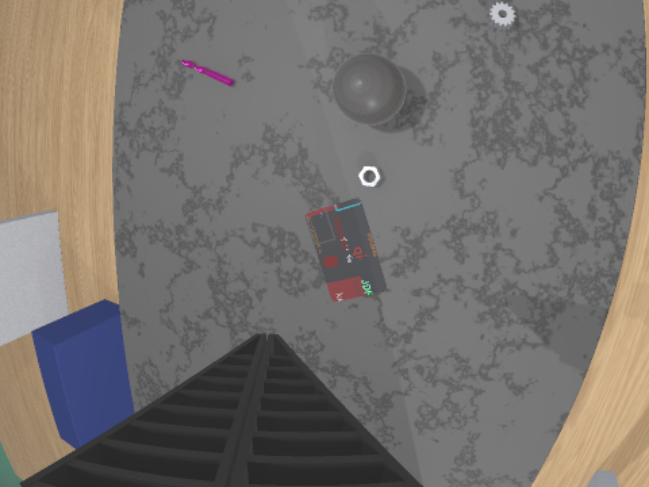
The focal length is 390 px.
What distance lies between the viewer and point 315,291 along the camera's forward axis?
36.9 cm

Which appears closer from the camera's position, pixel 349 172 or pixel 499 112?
pixel 499 112

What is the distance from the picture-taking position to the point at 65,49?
1586mm

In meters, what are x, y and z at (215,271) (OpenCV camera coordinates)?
(-0.114, 0.029, 0.403)

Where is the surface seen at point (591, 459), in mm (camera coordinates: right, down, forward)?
(1089, 854, 1166)

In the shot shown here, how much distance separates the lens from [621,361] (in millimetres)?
1075

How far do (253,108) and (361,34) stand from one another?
0.397 ft

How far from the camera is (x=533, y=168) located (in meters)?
0.282

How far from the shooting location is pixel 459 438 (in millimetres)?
352

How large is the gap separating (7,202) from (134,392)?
2.456 metres

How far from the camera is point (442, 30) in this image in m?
0.280

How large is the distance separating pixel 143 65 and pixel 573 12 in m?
0.431

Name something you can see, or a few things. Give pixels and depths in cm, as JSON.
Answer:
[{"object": "gear", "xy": [502, 20], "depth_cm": 25.1}, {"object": "ball", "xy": [368, 88], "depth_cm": 25.8}, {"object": "nut", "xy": [364, 179], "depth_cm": 32.4}, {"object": "card", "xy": [346, 250], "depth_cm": 34.9}]

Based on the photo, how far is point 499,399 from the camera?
1.084 ft

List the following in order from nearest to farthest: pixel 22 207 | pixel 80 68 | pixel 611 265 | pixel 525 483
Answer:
1. pixel 611 265
2. pixel 525 483
3. pixel 80 68
4. pixel 22 207

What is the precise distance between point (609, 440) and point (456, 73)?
159.8cm

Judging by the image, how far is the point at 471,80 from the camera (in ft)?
0.928

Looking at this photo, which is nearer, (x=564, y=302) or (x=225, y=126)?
(x=564, y=302)
